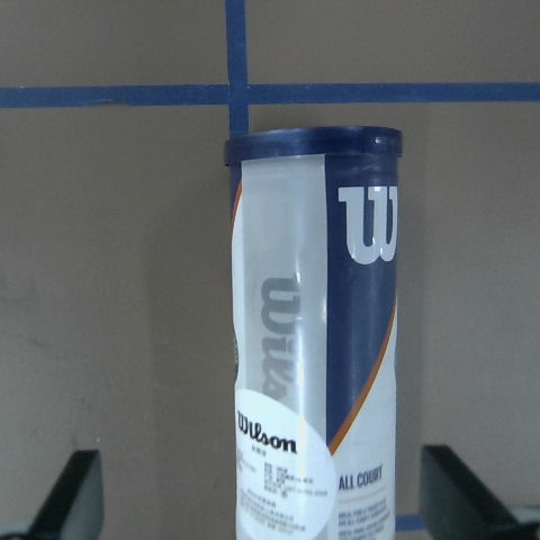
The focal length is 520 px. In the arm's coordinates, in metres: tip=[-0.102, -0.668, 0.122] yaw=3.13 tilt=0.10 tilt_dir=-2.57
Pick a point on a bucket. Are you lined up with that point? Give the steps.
Bucket: at (317, 339)
Where the gripper would land: (230, 389)
Gap right in the picture ≈ 0.032 m
Gap up in the picture ≈ 0.028 m
Picture right, in the arm's axes = (cos(yaw), sin(yaw)) = (cos(3.13), sin(3.13)) = (-1.000, 0.012)
Picture up, in the arm's axes = (-sin(yaw), cos(yaw)) = (-0.012, -1.000)
Move = gap right * picture right + gap up * picture up = 0.032 * (-1.000, 0.012) + 0.028 * (-0.012, -1.000) = (-0.032, -0.028) m
New position = tip + move = (-0.102, -0.668) + (-0.032, -0.028) = (-0.134, -0.696) m
Length of the move = sqrt((-0.032)^2 + (-0.028)^2) = 0.043 m
Lined up (within 0.02 m)? 0.043 >= 0.02, so no
